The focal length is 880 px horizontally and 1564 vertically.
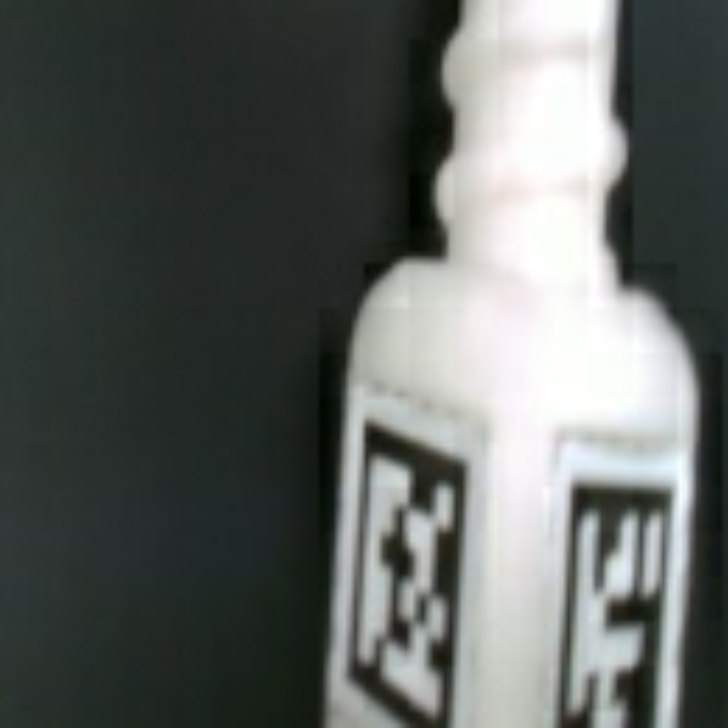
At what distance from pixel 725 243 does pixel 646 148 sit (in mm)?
16

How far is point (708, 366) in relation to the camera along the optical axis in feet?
0.501

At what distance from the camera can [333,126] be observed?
141 millimetres

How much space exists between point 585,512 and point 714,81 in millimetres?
64

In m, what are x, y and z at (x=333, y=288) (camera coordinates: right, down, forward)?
(-0.005, -0.007, 0.144)

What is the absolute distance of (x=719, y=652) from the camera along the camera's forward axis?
159 mm

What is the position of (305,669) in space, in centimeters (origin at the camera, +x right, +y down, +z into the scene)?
(-1.0, 2.9, 15.0)

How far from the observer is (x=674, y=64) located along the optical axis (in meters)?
0.146

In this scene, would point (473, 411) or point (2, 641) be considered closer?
point (473, 411)

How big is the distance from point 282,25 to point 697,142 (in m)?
0.068

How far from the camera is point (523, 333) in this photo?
0.106m

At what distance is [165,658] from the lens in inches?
5.79

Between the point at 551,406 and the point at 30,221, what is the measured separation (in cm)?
8.3

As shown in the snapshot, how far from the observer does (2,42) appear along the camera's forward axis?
13.3 cm

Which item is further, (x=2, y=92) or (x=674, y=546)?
(x=2, y=92)

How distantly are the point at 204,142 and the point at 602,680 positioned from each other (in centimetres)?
7.4

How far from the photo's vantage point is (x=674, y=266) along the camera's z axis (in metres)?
0.150

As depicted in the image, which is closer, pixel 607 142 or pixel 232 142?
pixel 607 142

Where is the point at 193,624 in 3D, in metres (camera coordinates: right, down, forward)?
(-0.029, 0.025, 0.147)

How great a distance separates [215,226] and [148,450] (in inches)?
0.93

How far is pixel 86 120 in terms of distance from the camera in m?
0.136
